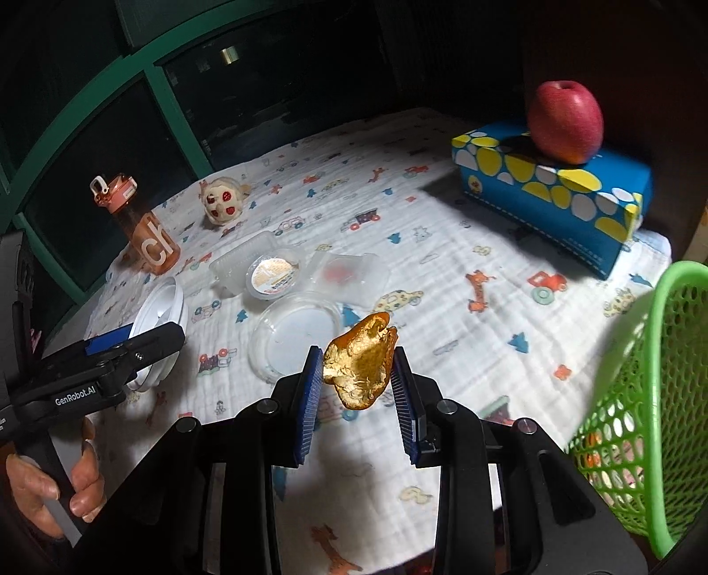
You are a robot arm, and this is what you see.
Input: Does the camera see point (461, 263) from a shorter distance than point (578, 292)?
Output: no
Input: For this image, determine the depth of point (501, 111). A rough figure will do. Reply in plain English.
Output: I'd estimate 0.45m.
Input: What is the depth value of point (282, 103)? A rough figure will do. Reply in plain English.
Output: The depth is 0.56m.
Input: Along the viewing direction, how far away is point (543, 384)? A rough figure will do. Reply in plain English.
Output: It's roughly 0.15m from the lens.
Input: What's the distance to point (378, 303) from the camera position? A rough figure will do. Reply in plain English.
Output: Depth: 0.26m.
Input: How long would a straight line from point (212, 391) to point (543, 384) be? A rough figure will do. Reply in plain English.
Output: I'd say 0.30m.
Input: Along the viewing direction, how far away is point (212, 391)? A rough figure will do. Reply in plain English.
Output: The camera is 0.24m from point (212, 391).
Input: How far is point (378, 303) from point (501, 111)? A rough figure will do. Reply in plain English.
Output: roughly 0.54m
